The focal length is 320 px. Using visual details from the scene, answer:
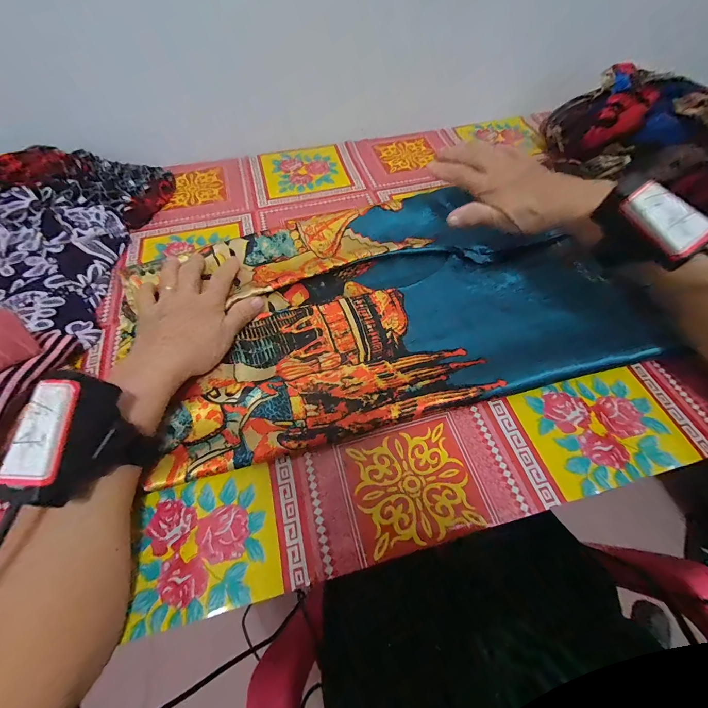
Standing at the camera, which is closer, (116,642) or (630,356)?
(116,642)

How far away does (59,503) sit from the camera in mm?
171

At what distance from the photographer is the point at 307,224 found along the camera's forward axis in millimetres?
370

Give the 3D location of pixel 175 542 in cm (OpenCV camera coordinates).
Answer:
(-12.7, 13.4, 22.5)

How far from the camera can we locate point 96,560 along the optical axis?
0.195m

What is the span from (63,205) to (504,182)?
19.39 inches

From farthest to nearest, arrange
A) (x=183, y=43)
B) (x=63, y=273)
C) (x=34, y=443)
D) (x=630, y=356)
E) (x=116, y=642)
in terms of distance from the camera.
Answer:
(x=183, y=43) > (x=63, y=273) > (x=630, y=356) > (x=116, y=642) > (x=34, y=443)

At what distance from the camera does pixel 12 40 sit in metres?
0.496

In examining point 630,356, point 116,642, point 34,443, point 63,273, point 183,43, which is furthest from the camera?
point 183,43

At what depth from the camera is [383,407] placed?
10.23 inches

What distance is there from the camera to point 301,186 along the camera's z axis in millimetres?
445

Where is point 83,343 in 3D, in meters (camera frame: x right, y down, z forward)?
(-0.260, -0.010, 0.304)

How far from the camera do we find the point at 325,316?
31.7cm

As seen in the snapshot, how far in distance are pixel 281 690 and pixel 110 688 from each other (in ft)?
0.795

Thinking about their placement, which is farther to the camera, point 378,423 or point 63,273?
point 63,273

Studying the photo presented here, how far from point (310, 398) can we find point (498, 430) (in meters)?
0.159

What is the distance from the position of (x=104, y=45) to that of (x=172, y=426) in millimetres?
742

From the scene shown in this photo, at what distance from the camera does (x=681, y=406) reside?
263mm

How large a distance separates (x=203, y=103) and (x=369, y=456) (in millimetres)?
811

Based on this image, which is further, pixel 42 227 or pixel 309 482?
pixel 42 227

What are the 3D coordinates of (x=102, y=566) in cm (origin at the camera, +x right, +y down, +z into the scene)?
(-15.7, 13.3, 19.7)

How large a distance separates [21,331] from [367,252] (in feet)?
1.042

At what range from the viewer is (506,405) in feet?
0.892
